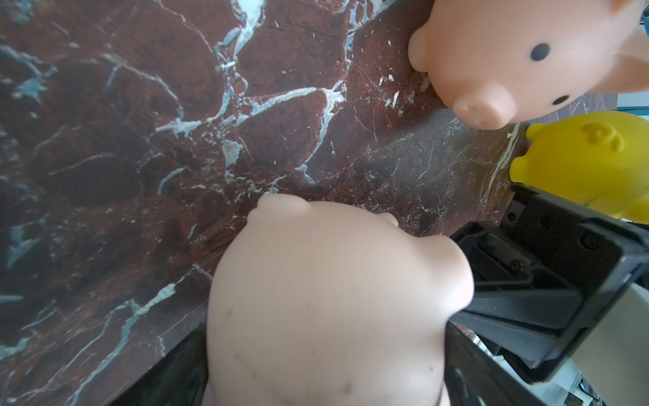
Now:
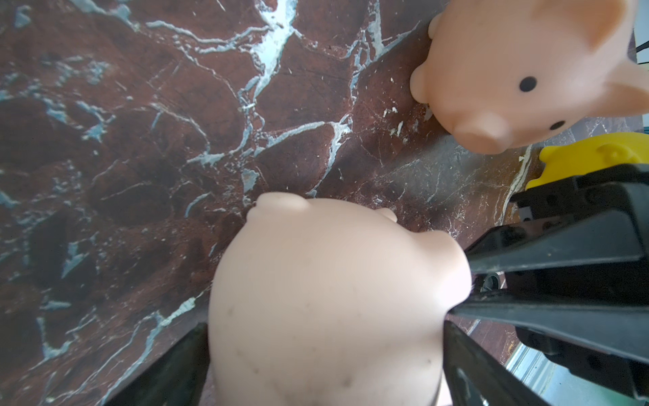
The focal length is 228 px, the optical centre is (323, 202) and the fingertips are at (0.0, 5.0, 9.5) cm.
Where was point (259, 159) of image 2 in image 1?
[242, 129]
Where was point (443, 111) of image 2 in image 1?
[444, 81]
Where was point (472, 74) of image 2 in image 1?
[481, 39]
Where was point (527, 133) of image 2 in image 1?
[529, 108]
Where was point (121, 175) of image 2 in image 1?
[72, 144]
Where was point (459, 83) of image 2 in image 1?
[465, 49]
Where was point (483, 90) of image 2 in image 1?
[491, 57]
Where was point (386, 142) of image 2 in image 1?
[381, 114]
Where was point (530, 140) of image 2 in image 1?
[531, 115]
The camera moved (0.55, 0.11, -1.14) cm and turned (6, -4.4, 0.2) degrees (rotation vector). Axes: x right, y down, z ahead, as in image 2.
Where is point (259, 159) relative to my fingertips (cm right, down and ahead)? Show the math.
Same point in image 1: (242, 129)
Lens distortion: small
With the camera's turn undone = (242, 129) rotated by (-6, 4.4, -0.2) degrees = (263, 156)
Shift in x = 263 - 259 = 4 px, too small to triangulate
Estimated depth ~ 14.5 cm
Right of the camera ~ -4.1 cm
Down from the camera ~ -2.5 cm
From the fingertips = (right, down, depth) - fingertips = (-4.1, -2.5, 14.5) - (0.0, 5.0, 9.5) = (-4.1, -7.5, 5.0) cm
If I closed now, would that point be between the fingertips? no
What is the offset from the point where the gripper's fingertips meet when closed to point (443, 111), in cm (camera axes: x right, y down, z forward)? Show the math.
Same point in image 1: (444, 81)
Lens distortion: small
With the camera's turn undone = (444, 81) rotated by (-6, 4.4, -0.2) degrees = (460, 105)
Shift in x = 460 - 443 = 17 px
Pixels from centre = 460 - 323 = 137 px
Depth = (focal length * move right - pixels from centre * move ahead) / shift = (228 * 0.55 - 137 * (-1.14)) / 17 = (125.4 - (-156.18)) / 17 = 281.58 / 17 = 16.6 cm
Right of the camera ~ 8.8 cm
Down from the camera ~ -6.2 cm
From the fingertips = (right, down, depth) - fingertips = (8.8, -6.2, 16.6) - (0.0, 5.0, 9.5) = (8.8, -11.2, 7.1) cm
If I closed now, would that point be between the fingertips? no
